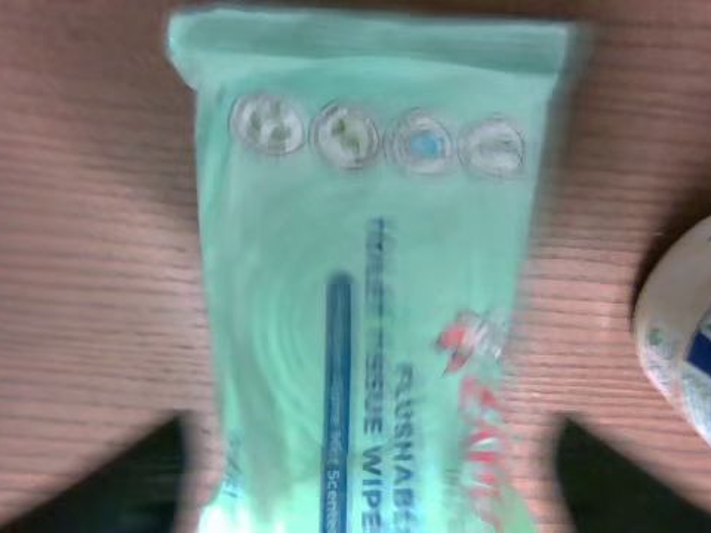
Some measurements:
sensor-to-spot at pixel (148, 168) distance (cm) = 11.6
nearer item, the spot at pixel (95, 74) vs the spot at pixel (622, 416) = spot at pixel (95, 74)
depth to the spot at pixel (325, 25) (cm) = 10.4
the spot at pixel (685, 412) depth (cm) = 11.4
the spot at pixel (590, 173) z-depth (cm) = 11.9
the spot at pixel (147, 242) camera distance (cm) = 12.3
